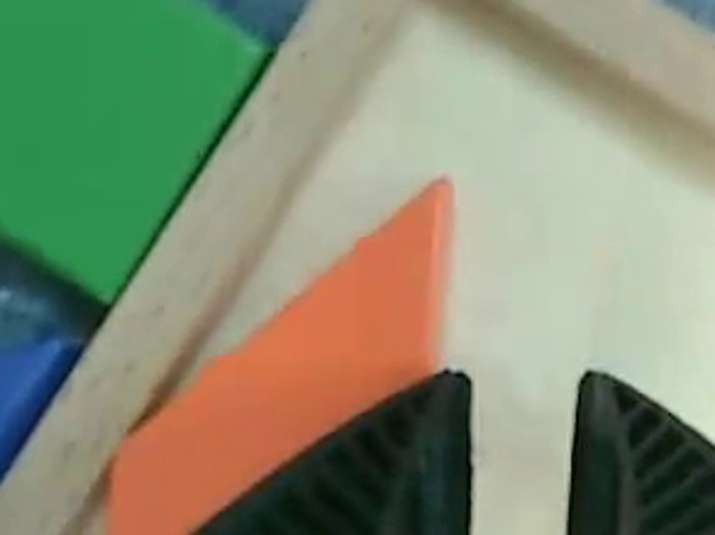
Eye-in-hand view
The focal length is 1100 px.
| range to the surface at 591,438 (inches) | 4 |
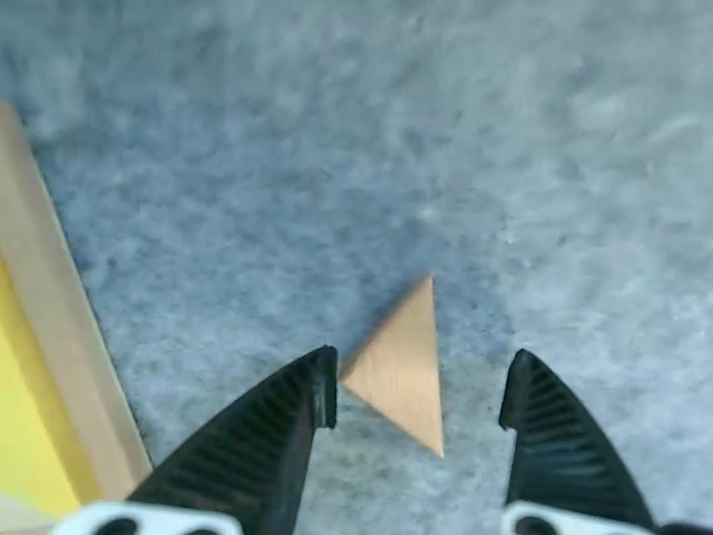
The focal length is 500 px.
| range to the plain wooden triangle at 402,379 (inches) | 5 |
